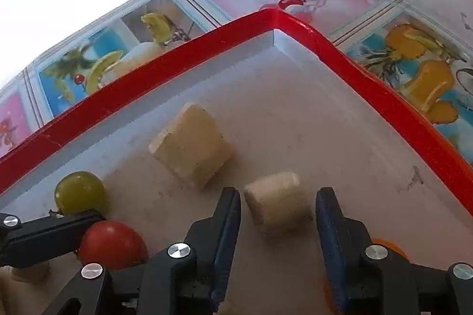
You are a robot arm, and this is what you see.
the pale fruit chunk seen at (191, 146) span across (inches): 1.2
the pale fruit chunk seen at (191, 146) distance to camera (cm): 12.2
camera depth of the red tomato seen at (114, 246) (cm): 9.6
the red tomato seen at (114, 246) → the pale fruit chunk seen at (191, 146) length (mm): 54
